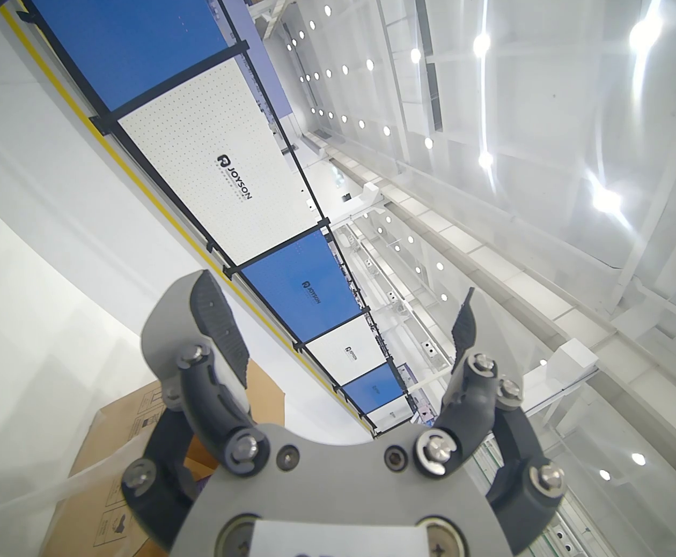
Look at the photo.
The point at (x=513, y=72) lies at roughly 22.0 ft from the camera.
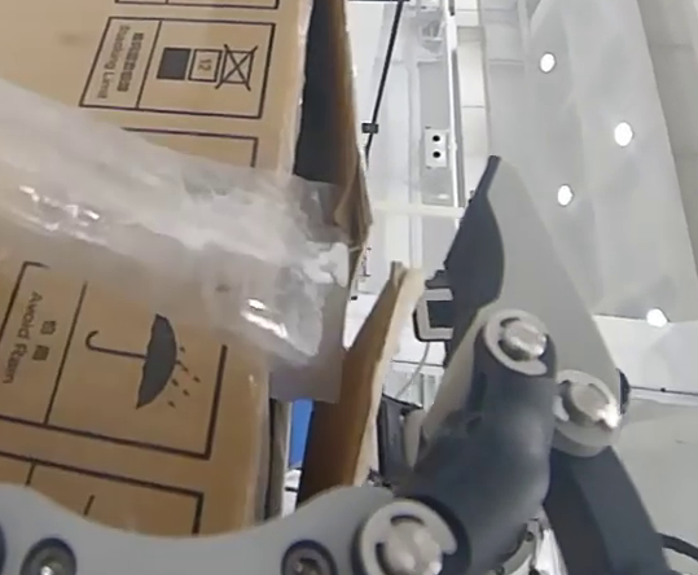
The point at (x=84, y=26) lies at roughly 0.5 ft from the camera.
